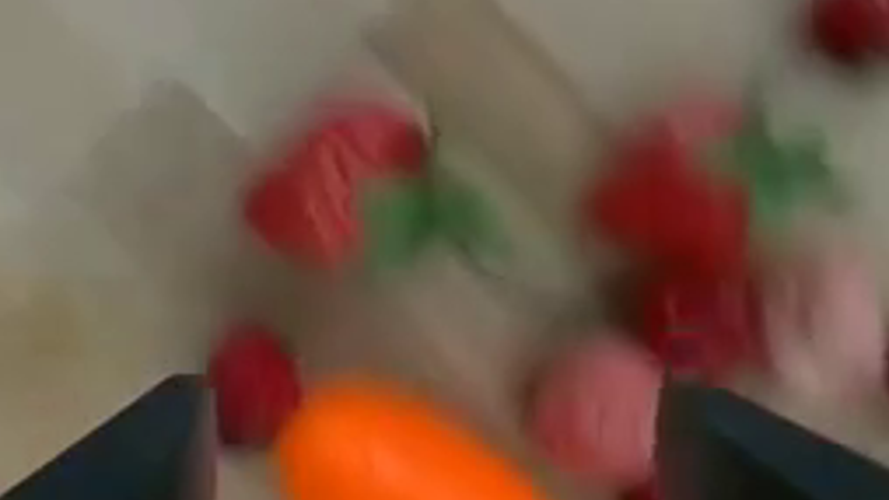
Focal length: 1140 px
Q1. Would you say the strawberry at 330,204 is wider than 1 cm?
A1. yes

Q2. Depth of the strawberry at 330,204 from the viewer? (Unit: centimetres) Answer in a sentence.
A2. The estimated depth of the strawberry at 330,204 from the camera is 19.0 cm.

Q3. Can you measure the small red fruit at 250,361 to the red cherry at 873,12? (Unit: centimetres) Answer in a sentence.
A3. The vector from the small red fruit at 250,361 to the red cherry at 873,12 has a length of 13.2 cm.

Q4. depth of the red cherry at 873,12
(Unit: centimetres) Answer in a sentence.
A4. Relative to the camera, the red cherry at 873,12 sits at a depth of 21.1 cm.

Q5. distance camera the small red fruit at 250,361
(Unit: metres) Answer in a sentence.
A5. The small red fruit at 250,361 is at a depth of 0.201 m.

